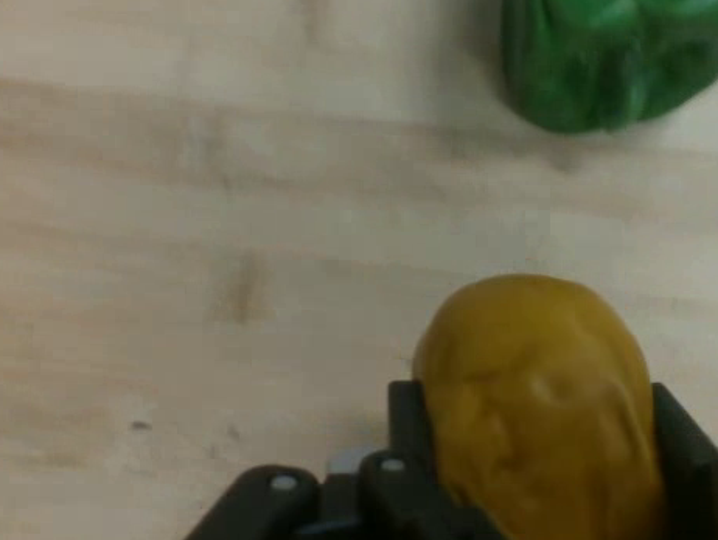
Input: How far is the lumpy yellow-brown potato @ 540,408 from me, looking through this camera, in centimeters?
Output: Roughly 15.3 cm
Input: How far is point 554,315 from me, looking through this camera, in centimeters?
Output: Roughly 16.5 cm
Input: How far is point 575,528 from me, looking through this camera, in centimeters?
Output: Roughly 14.8 cm
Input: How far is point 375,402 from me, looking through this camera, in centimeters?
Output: Roughly 28.9 cm
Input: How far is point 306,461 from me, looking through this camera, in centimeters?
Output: Roughly 28.5 cm
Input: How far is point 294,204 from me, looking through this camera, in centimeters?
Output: Roughly 30.4 cm
